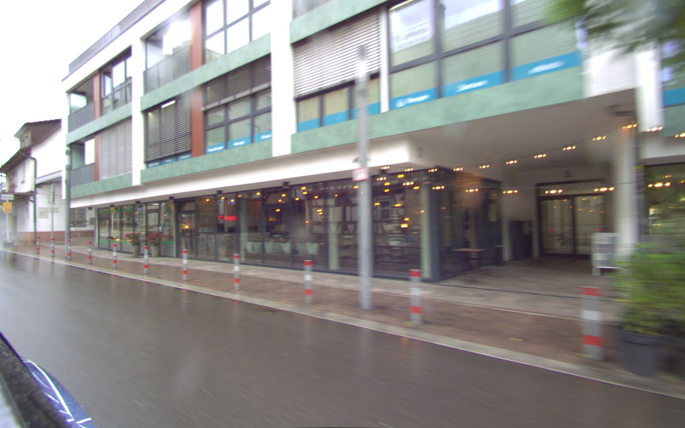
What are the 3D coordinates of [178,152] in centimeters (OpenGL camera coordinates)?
(-555, 206, -1250)

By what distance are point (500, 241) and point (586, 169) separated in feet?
12.2

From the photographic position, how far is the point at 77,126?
18.7 metres

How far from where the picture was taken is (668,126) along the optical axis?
7198 mm

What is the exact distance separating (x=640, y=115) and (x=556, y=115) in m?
1.28

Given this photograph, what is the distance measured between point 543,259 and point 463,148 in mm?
5902

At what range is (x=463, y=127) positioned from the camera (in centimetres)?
705

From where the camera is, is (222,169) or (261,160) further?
(222,169)

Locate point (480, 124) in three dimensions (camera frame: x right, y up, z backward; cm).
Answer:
(274, 165, -682)

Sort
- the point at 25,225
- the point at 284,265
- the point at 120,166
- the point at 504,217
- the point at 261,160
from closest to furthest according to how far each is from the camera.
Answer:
the point at 261,160 < the point at 284,265 < the point at 504,217 < the point at 120,166 < the point at 25,225

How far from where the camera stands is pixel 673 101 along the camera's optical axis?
7.23 meters

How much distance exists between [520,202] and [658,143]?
613cm

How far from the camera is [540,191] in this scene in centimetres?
1322

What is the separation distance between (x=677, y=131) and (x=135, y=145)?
648 inches

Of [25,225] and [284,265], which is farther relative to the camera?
[25,225]

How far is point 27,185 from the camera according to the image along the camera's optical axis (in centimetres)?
2343

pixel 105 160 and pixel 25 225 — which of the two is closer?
pixel 105 160

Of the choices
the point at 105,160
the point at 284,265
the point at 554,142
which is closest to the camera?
the point at 554,142

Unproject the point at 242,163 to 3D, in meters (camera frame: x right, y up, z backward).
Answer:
(-2.75, 1.40, -10.33)

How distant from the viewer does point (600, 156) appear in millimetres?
10563

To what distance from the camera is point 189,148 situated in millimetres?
12144

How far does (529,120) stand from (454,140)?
175 cm

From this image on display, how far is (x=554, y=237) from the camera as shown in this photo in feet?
51.8
